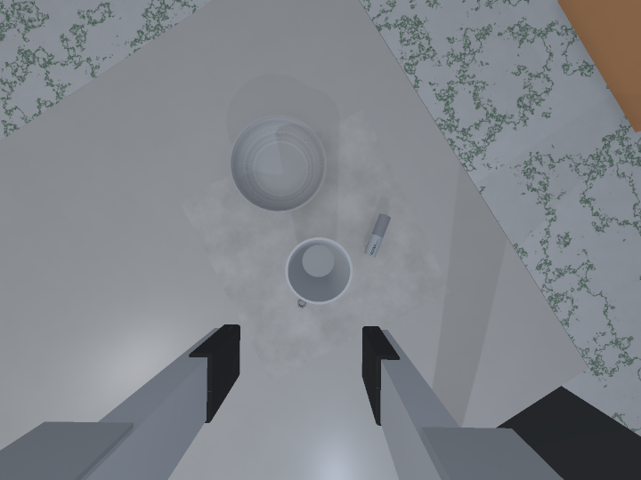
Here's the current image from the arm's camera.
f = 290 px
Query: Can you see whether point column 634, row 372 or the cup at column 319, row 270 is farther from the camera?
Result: point column 634, row 372
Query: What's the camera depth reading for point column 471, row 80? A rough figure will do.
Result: about 44 inches
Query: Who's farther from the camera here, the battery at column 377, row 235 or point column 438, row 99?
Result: point column 438, row 99
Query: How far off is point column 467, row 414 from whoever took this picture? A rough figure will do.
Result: about 18 inches
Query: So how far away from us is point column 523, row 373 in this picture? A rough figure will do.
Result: about 18 inches
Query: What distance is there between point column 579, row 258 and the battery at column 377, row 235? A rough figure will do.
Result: about 46 inches
